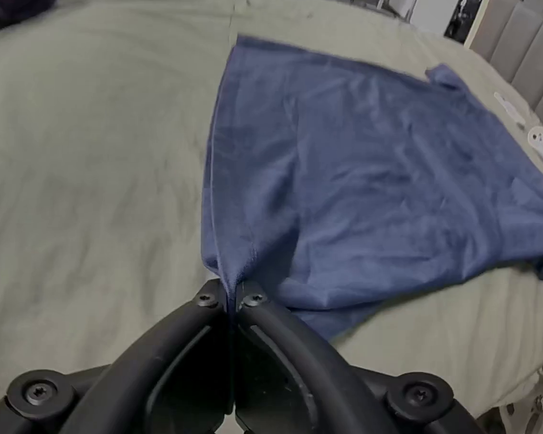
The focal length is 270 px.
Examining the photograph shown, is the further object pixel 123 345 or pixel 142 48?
pixel 142 48

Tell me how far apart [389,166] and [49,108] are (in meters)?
0.428

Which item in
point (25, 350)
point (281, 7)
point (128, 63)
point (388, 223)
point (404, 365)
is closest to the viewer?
point (25, 350)

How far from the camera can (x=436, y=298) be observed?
232 millimetres

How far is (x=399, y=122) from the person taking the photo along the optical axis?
357mm

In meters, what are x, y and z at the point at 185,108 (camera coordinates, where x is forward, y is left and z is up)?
(0.291, 0.101, 0.128)

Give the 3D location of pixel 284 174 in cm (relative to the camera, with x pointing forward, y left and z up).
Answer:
(25.3, -1.2, 3.9)

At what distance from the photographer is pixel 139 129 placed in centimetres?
25.9

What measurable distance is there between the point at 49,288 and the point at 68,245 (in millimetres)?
40

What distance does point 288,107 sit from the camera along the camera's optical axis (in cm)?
31.2

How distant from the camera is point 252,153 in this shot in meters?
0.259

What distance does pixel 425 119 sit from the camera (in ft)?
1.244

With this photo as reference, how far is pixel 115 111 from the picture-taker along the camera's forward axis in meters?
0.265

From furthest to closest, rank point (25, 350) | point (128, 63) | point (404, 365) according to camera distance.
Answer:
point (128, 63)
point (404, 365)
point (25, 350)

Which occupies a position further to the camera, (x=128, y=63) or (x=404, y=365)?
(x=128, y=63)

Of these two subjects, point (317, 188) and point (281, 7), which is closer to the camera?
point (317, 188)

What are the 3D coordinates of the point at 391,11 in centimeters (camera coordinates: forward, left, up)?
(288.2, -185.2, 275.7)

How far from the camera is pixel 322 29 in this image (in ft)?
1.786

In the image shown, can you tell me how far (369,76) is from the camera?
0.401 m

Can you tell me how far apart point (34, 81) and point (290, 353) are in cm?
47.1

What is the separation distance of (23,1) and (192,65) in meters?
0.614

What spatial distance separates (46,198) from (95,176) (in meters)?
0.053

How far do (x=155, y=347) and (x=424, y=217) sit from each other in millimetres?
282
